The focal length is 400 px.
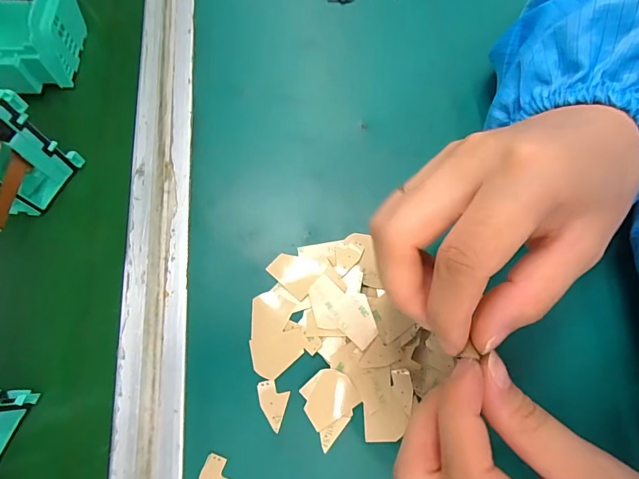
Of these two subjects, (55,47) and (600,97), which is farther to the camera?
(55,47)

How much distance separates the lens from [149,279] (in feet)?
0.788

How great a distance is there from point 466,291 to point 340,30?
248mm

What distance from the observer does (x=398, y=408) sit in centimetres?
22.0

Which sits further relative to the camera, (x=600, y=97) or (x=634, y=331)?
(x=634, y=331)

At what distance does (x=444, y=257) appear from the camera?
0.139 metres

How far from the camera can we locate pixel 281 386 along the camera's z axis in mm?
224

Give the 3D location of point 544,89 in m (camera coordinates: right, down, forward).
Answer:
(0.108, -0.072, 0.193)

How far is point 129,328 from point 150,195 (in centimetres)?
8.4

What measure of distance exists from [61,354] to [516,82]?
31.4 centimetres

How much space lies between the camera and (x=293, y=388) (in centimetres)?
22.3

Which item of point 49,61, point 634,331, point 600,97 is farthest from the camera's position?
point 49,61

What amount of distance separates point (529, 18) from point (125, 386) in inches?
12.15

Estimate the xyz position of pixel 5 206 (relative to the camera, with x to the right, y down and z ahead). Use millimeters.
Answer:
(-172, -18, 220)

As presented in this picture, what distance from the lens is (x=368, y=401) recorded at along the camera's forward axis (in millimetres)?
222

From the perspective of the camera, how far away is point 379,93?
0.972 ft

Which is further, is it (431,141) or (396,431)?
(431,141)

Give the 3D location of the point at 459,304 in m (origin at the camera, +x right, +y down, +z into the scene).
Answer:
(0.048, 0.023, 0.139)

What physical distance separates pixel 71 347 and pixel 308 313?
0.161 meters

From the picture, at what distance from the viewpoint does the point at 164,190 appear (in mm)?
257

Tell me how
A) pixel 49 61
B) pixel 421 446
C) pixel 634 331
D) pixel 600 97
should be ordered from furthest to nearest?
pixel 49 61 > pixel 634 331 > pixel 600 97 > pixel 421 446

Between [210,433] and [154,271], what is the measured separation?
97 mm

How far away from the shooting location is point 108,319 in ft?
0.920
